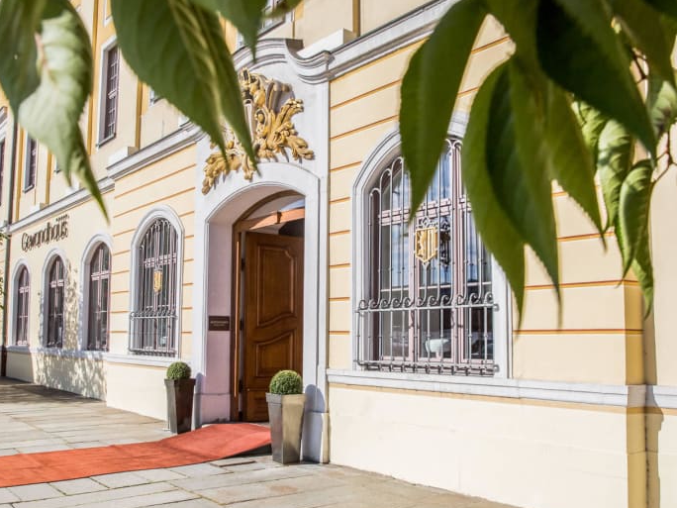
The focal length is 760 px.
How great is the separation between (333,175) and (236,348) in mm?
2942

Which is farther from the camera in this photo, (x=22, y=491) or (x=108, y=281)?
(x=108, y=281)

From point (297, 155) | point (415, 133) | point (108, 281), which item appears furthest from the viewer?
point (108, 281)

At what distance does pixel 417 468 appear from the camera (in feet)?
20.3

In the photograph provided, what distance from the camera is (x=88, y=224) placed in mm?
14231

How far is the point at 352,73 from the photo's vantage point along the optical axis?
7.35 meters

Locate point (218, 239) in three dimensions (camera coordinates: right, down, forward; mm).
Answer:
(-1493, -182, 9349)

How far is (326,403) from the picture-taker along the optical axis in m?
7.18

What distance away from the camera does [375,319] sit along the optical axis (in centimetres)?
696

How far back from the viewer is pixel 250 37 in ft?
1.42

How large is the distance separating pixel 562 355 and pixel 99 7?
12189mm

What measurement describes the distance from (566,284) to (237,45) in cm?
534

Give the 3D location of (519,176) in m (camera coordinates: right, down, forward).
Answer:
(0.11, -0.05, 0.47)

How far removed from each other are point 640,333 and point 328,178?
11.4ft

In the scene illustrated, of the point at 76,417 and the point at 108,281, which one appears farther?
the point at 108,281

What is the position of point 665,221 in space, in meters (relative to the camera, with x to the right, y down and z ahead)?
(2.15, -0.21, 5.01)

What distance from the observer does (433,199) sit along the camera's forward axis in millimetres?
6491

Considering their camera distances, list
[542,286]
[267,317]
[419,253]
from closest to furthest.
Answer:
[542,286] < [419,253] < [267,317]

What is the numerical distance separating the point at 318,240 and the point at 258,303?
2.30m

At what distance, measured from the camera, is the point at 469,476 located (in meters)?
5.73

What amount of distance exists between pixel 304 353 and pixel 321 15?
11.5 feet

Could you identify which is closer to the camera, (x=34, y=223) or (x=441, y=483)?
(x=441, y=483)

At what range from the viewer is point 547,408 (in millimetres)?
5283
